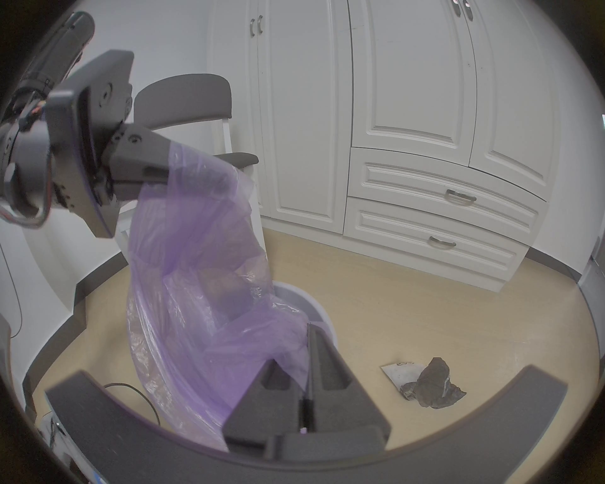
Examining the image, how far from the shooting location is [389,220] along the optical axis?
57.6 centimetres

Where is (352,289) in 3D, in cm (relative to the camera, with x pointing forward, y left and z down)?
(55.9, -18.1, 16.9)

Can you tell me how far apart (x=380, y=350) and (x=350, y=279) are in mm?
279

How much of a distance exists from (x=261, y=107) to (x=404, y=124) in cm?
57.3

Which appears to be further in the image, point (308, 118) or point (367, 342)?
point (308, 118)

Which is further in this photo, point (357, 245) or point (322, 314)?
point (357, 245)

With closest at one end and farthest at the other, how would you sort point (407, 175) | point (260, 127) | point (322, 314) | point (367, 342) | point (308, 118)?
point (322, 314) < point (367, 342) < point (407, 175) < point (308, 118) < point (260, 127)

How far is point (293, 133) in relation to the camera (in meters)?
0.581

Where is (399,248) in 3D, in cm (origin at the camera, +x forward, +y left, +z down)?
(60.6, -39.7, 2.5)

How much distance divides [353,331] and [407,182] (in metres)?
0.503

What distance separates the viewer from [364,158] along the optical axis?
1.663 ft

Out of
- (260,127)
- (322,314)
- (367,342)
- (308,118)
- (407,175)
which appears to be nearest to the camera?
(322,314)

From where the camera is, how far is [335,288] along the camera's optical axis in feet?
1.875

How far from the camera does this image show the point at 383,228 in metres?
0.602

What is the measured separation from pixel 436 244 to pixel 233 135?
105.4 centimetres

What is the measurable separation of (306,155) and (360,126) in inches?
9.23

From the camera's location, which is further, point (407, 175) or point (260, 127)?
point (260, 127)

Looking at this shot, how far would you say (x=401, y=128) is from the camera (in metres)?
0.401

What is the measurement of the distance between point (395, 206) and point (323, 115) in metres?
0.418

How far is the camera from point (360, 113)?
0.435 metres

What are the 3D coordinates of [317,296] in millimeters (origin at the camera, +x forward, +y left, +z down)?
(545, -52, 184)

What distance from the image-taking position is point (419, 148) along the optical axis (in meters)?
0.402

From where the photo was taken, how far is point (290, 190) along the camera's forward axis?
73.1 centimetres
